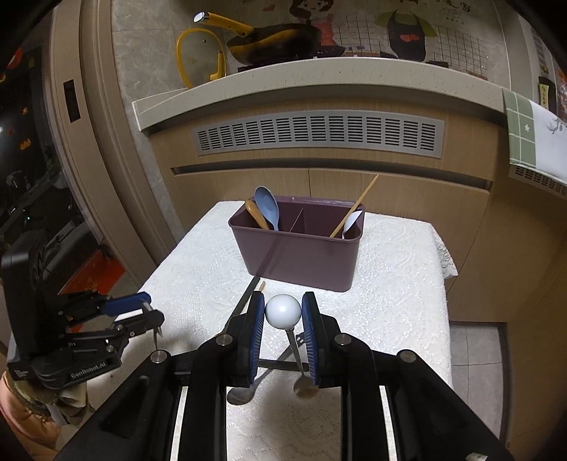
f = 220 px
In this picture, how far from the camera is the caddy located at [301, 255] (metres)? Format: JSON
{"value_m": 0.291}
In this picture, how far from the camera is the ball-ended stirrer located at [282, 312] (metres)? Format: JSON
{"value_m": 0.110}
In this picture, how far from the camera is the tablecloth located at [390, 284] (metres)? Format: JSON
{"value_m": 0.308}
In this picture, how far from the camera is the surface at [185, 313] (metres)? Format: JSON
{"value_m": 0.319}
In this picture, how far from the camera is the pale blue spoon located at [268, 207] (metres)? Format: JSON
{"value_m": 0.350}
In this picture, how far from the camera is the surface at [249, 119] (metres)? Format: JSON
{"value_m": 0.429}
